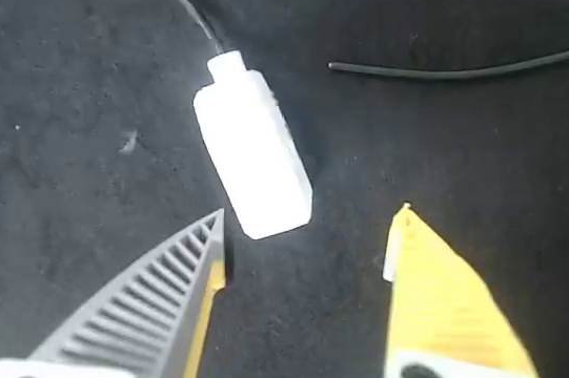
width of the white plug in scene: 24 millimeters
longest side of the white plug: 56 millimeters
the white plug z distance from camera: 137 millimeters
